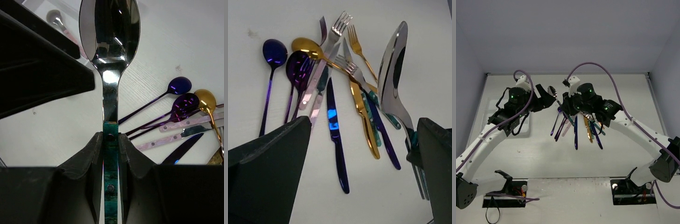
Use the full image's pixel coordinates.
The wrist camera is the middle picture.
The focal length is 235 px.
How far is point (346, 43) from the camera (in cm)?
47.7
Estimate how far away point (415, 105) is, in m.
0.577
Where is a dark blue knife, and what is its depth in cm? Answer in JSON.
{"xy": [333, 128], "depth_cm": 42.3}
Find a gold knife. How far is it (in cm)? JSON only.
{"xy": [363, 118], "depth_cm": 46.8}
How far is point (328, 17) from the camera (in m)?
0.461
